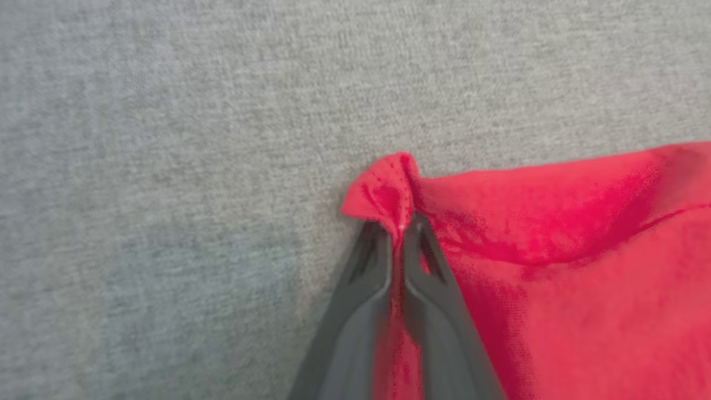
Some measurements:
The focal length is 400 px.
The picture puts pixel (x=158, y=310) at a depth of 8.0 cm.
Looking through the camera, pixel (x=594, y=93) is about 10.5 cm away.
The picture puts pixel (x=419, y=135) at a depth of 9.4 cm.
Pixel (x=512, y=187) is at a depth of 9.4 cm.
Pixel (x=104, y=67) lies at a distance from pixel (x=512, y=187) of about 9.2 cm.
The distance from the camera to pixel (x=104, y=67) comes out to 8.4 cm.
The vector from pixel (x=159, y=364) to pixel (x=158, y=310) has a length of 1.0 cm.
